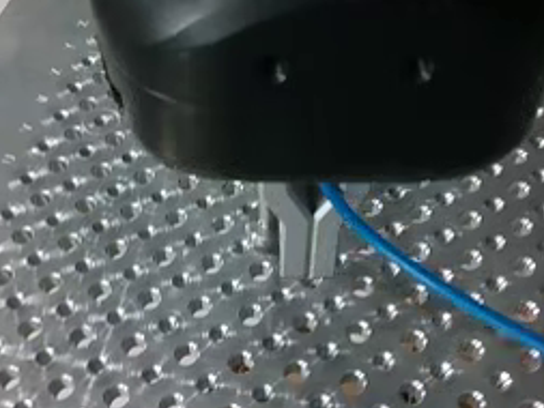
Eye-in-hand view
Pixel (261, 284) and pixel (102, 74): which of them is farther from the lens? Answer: pixel (102, 74)
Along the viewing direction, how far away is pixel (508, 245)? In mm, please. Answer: 264
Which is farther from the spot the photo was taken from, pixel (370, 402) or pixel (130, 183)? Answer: pixel (130, 183)
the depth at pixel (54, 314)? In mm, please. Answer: 246
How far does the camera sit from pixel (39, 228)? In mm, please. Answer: 271
